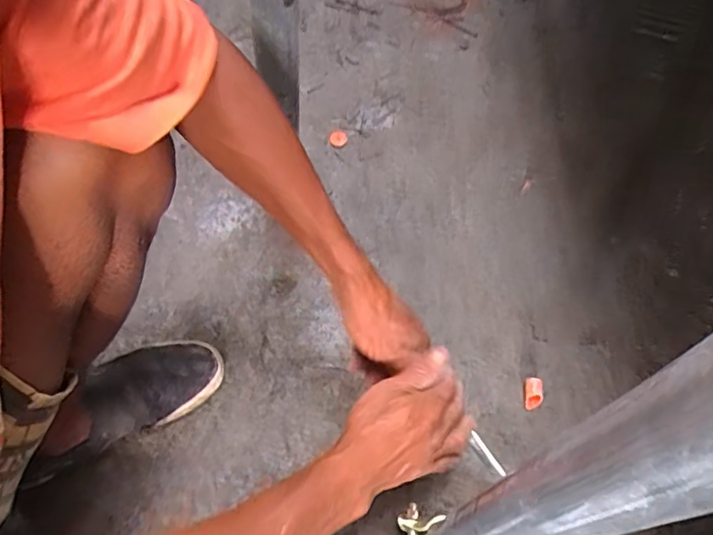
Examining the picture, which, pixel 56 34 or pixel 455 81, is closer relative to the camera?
pixel 56 34

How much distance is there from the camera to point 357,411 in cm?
45.9

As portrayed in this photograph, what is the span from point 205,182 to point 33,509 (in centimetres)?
47.1

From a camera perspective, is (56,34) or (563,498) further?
(56,34)

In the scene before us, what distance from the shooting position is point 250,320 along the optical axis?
0.721m

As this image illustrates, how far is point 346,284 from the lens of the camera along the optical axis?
0.491 metres

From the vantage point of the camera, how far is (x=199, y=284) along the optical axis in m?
0.745

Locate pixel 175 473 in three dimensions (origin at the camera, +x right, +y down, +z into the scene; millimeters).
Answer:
(-205, 233, 620)

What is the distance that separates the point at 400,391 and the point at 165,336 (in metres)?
0.366

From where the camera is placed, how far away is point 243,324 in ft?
2.354

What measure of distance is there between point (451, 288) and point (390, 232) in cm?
12.6

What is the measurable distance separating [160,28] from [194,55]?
41 millimetres

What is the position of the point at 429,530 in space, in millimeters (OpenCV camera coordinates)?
(74, 263, 548)

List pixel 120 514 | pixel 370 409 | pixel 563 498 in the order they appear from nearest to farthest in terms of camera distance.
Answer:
pixel 563 498
pixel 370 409
pixel 120 514

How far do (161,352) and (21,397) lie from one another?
0.252 metres

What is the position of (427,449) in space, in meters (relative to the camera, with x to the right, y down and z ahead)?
(0.061, 0.158, 0.474)

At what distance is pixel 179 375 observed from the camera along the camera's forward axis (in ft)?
2.092

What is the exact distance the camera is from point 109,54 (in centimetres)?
30.9

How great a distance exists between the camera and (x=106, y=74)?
312 mm

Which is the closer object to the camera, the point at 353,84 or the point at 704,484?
the point at 704,484

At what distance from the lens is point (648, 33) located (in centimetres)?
111.6

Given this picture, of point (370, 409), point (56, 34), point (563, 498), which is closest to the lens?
point (563, 498)

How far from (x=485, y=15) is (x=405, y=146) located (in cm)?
39.3
